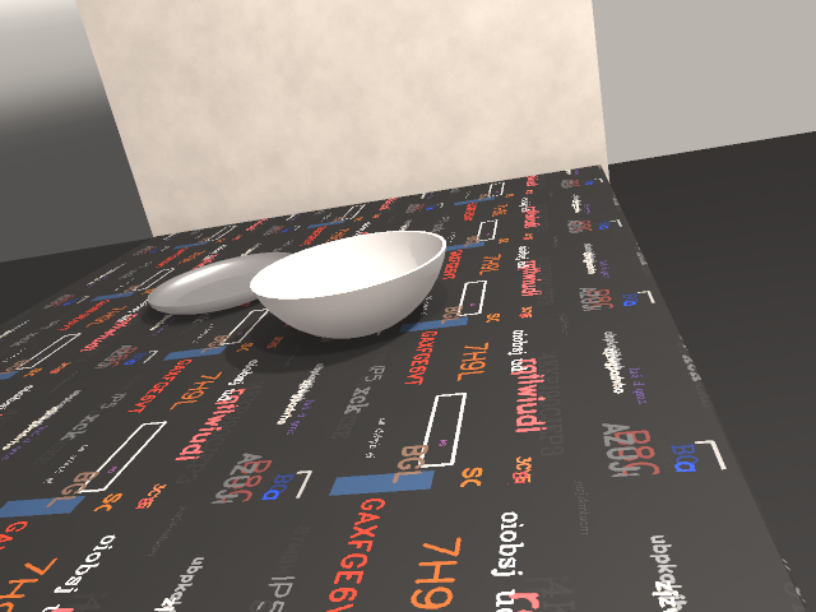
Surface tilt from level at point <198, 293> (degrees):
1
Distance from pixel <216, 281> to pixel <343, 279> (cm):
22.5
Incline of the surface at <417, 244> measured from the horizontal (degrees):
67
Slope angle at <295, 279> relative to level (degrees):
60
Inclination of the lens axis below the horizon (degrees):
20
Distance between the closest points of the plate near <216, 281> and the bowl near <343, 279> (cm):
6.6
